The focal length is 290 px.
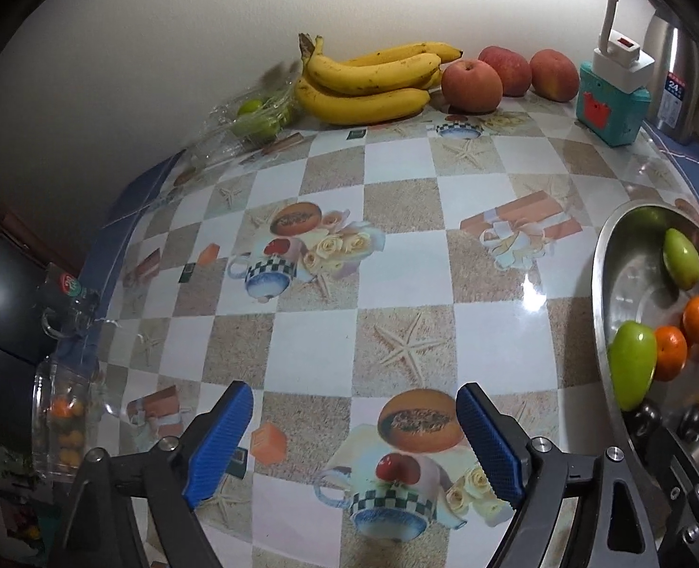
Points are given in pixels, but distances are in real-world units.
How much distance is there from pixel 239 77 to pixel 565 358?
0.566 m

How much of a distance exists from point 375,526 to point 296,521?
0.053 meters

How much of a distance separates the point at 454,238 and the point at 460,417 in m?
0.139

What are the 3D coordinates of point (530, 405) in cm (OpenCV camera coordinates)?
(10.9, 7.0, 13.7)

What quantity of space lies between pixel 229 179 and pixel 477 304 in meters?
0.324

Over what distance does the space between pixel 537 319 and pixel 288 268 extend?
192 mm

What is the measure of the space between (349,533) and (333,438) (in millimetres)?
66

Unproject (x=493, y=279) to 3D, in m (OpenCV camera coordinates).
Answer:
(0.099, -0.004, 0.181)

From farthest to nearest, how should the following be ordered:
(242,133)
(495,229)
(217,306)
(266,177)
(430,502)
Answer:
(242,133)
(266,177)
(217,306)
(495,229)
(430,502)

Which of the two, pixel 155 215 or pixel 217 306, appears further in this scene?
pixel 155 215

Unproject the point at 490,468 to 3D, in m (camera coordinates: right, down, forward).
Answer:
(0.045, 0.058, 0.070)

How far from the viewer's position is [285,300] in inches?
8.78

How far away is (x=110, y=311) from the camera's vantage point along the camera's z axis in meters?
0.312

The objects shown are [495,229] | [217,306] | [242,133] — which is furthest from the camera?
[242,133]

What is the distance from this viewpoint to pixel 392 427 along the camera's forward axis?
0.515 feet

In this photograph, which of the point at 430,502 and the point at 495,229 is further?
the point at 495,229

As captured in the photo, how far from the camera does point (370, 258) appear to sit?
21.7cm

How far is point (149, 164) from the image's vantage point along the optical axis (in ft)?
1.697

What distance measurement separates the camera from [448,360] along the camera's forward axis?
0.166 meters

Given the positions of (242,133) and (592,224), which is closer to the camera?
(592,224)

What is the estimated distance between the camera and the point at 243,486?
0.158 metres

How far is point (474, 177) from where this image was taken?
0.741 ft

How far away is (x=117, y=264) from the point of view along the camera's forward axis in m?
0.364
